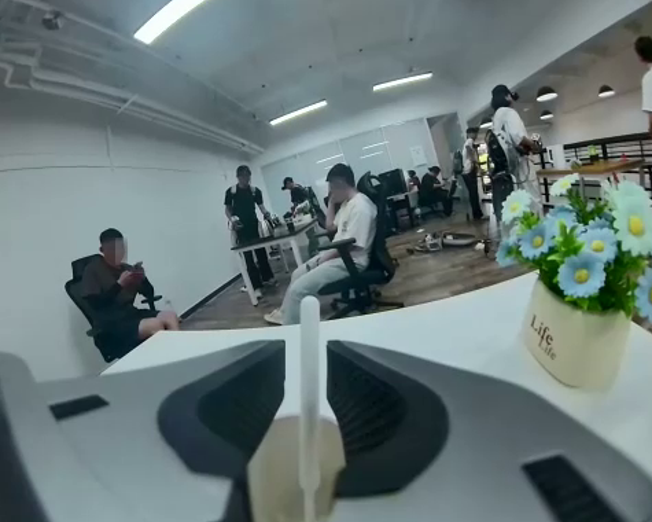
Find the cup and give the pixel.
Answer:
[276,493]

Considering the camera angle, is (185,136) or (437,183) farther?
(437,183)

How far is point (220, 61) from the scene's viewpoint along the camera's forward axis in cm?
216.8

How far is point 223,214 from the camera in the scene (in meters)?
3.643

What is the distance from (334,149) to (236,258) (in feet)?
10.825

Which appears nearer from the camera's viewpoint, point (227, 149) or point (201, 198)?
point (201, 198)

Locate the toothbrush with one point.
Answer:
[309,315]

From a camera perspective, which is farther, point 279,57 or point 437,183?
point 437,183

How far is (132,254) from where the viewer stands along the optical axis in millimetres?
1845

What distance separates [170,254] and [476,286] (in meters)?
3.510

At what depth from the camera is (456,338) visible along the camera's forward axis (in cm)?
27.3

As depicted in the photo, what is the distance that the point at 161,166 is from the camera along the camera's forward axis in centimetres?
231.3

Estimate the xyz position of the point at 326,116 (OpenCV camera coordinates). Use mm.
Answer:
(56, -3397, 4207)

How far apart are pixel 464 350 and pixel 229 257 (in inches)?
156.43

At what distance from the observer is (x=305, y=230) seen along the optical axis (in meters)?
2.180

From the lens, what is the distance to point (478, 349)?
0.783 feet

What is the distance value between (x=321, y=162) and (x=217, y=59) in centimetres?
303.6

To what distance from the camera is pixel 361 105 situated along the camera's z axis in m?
4.052

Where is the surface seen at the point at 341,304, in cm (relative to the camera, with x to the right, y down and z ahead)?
(13.6, 38.5, 184.7)
